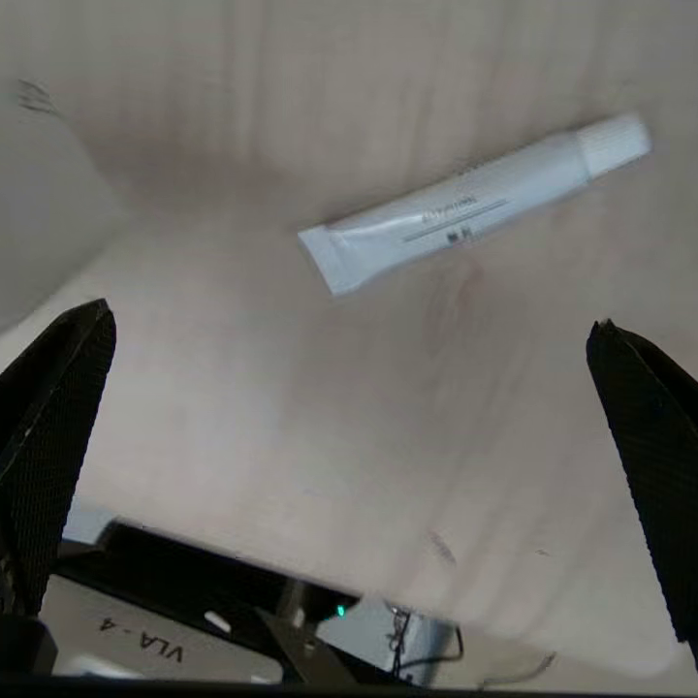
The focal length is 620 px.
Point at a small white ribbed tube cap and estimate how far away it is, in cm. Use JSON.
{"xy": [614, 142], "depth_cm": 12.5}
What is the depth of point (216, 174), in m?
0.148
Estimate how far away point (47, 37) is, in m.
0.149
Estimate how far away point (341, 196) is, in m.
0.144
